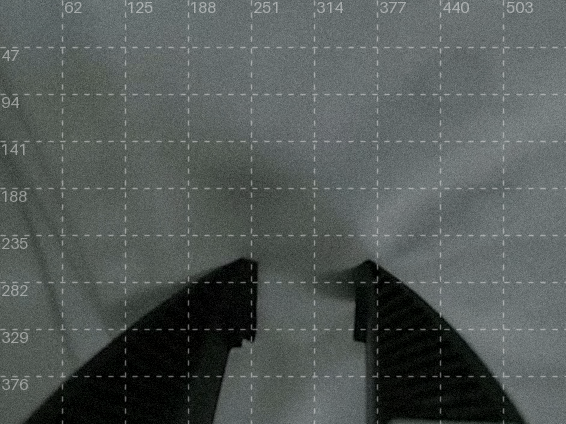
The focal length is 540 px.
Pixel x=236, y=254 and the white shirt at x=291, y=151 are 3 cm apart.
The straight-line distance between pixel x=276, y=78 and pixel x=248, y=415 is 10 cm.
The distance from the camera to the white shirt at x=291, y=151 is 13 cm.
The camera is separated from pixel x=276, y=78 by 12 cm.
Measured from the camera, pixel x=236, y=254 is 14 cm away.
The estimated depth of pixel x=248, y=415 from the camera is 16 cm.
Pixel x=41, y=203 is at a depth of 13 cm.
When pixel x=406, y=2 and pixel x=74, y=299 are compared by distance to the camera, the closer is pixel x=406, y=2.
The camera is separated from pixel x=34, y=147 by 12 cm.
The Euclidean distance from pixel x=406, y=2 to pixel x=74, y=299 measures 11 cm.
